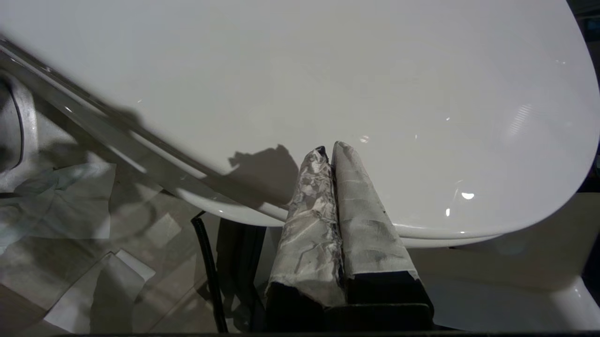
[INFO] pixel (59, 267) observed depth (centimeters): 64
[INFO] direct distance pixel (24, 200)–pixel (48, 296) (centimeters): 21
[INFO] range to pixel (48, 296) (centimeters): 63
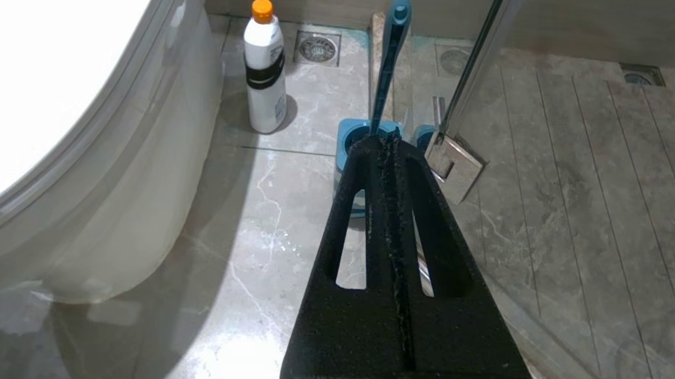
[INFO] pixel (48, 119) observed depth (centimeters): 37
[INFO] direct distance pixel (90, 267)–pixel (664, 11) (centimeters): 65
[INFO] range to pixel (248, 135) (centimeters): 91
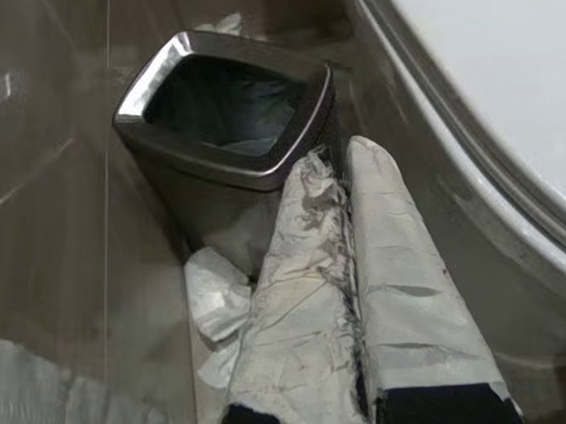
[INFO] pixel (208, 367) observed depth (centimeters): 82
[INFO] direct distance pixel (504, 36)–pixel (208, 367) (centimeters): 59
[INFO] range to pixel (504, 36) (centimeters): 44
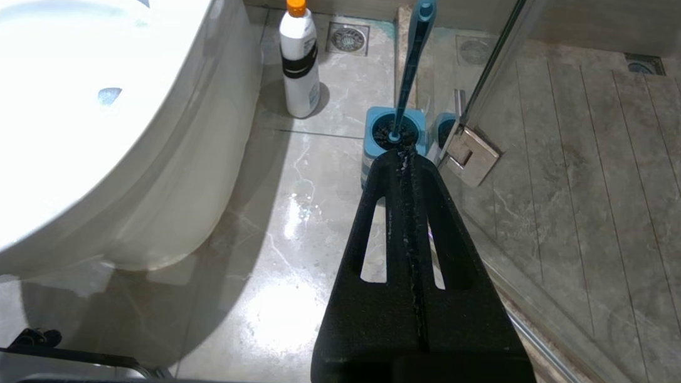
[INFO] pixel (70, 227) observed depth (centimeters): 38
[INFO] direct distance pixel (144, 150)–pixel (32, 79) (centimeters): 31
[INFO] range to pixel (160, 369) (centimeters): 66
